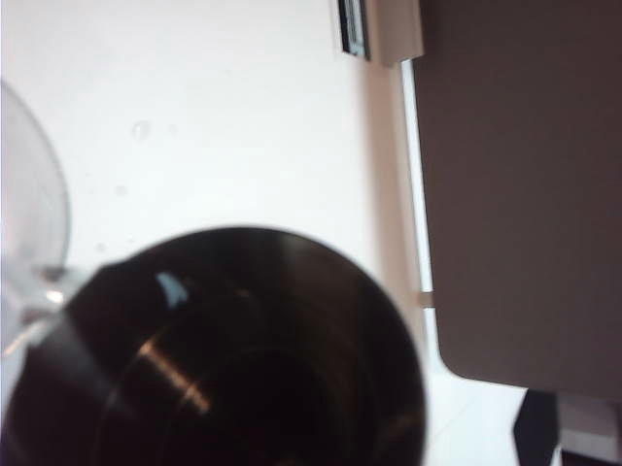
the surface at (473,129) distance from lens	53.6 centimeters.
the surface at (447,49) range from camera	54.7 centimeters.
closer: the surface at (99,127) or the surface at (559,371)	The surface at (99,127).
